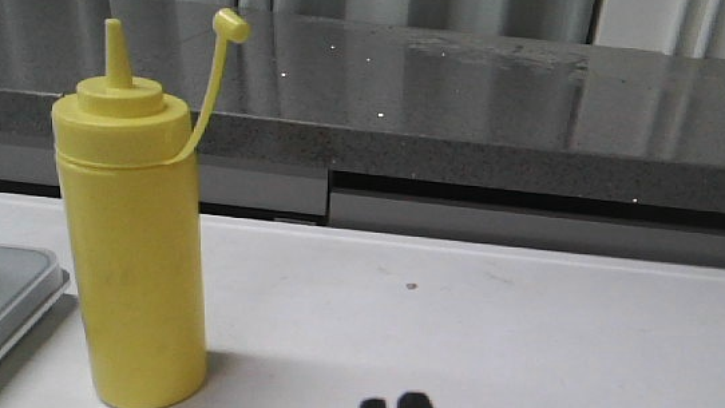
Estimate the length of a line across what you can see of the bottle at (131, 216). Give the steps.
Actual size ≈ 17.4 cm
Endpoints: (108, 404), (149, 79)
Size in pixels = √((149 - 108)² + (404 - 79)²) = 328 px
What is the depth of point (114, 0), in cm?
103.0
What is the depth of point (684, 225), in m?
0.591
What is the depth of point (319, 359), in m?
0.422
